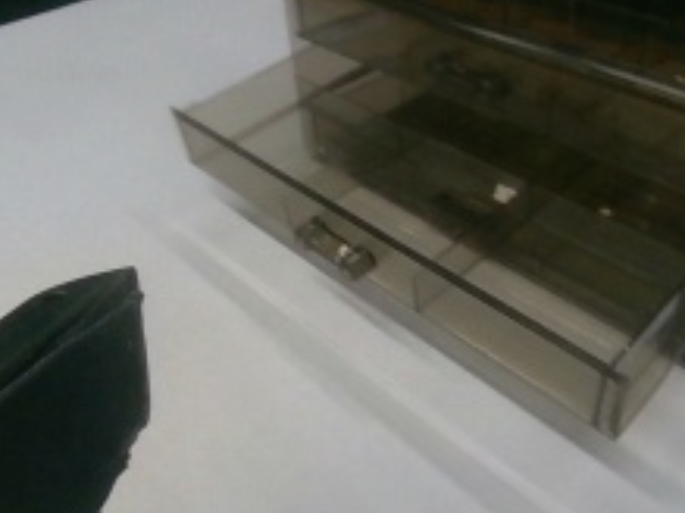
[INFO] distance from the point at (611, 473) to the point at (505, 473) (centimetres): 3.6
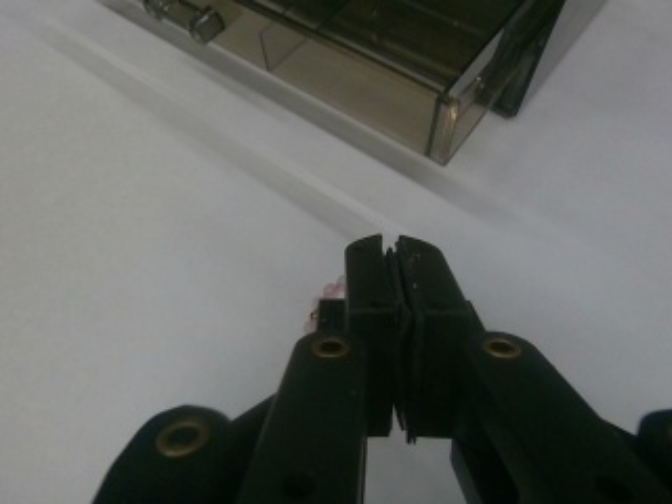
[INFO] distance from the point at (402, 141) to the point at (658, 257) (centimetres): 11.1
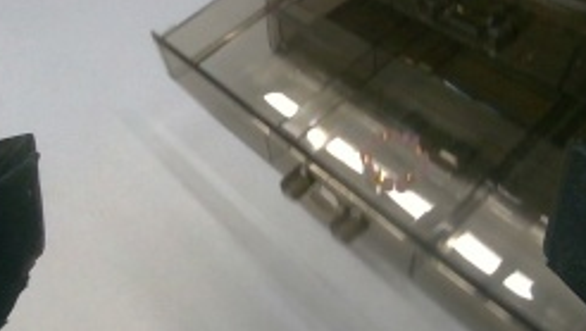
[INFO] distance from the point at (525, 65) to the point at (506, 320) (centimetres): 8.7
